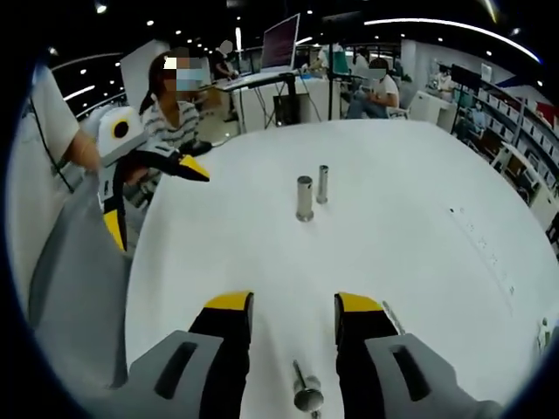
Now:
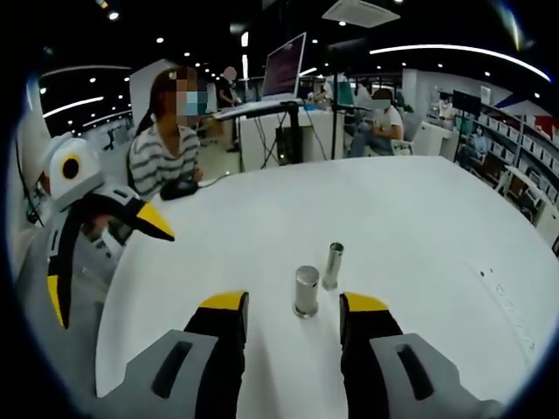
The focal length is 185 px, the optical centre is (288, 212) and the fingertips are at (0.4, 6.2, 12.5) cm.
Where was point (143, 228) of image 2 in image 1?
[184, 174]
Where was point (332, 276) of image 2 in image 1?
[323, 194]
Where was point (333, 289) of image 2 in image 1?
[325, 202]
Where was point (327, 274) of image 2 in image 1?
[319, 193]
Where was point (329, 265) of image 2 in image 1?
[320, 186]
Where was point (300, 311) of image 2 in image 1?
[301, 215]
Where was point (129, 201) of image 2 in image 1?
[171, 153]
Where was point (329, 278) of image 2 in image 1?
[321, 196]
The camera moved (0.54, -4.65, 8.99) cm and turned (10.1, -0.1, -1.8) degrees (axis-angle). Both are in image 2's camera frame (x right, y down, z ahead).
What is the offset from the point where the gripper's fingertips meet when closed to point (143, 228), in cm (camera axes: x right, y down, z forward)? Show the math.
In image 1: (184, 174)
Lens distortion: too large to triangulate
Estimated depth: about 13.9 cm
Right of the camera: about -14.1 cm
Down from the camera: about 1.5 cm
Offset = (right, down, depth) - fingertips = (-14.1, 1.5, 13.9) - (0.4, 6.2, 12.5) = (-14.5, -4.7, 1.4) cm
Between the fingers? no
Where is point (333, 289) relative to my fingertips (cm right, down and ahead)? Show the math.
In image 1: (325, 202)
Lens distortion: too large to triangulate
Estimated depth: about 19.3 cm
Right of the camera: about 5.0 cm
Down from the camera: about 8.7 cm
Offset = (right, down, depth) - fingertips = (5.0, 8.7, 19.3) - (0.4, 6.2, 12.5) = (4.6, 2.5, 6.8) cm
Between the fingers? no
